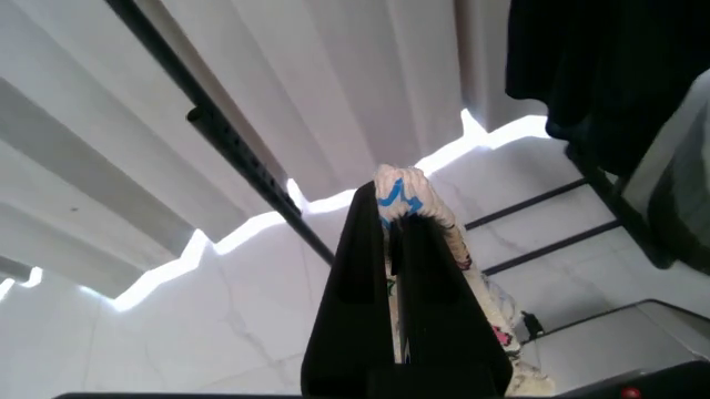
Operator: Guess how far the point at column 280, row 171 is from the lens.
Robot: 102.5 centimeters.
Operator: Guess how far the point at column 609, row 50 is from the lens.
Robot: 49.5 centimeters.
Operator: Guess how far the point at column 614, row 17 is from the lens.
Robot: 46.3 centimeters.
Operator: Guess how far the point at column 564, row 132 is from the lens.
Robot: 69.2 centimeters.
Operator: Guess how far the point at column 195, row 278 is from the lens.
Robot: 117.2 centimeters.
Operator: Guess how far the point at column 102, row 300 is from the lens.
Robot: 122.9 centimeters.
